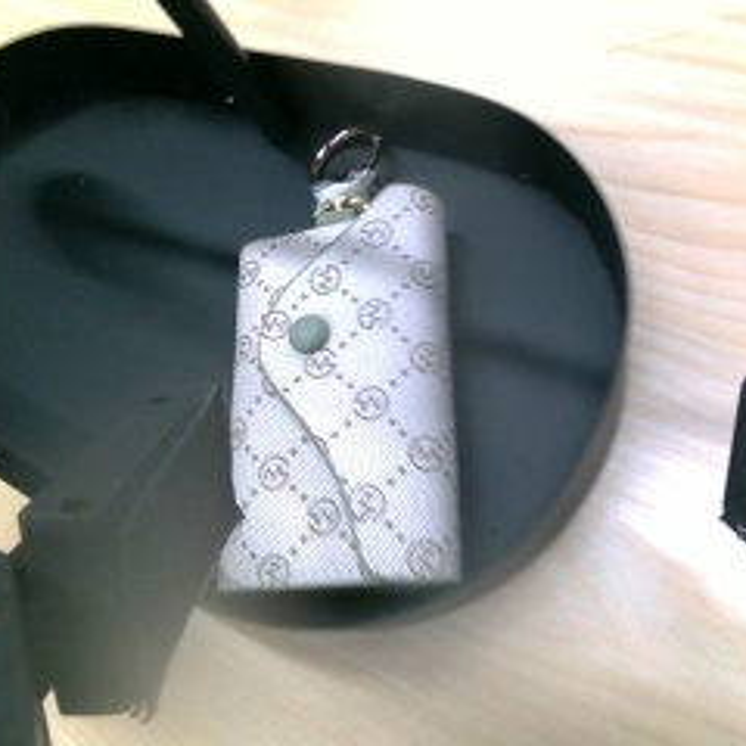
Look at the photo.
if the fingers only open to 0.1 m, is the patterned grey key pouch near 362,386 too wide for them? Nope.
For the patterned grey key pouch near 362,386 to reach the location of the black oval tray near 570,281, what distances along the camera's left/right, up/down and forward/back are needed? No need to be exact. 0.06 m right, 0.03 m up, 0.02 m forward.
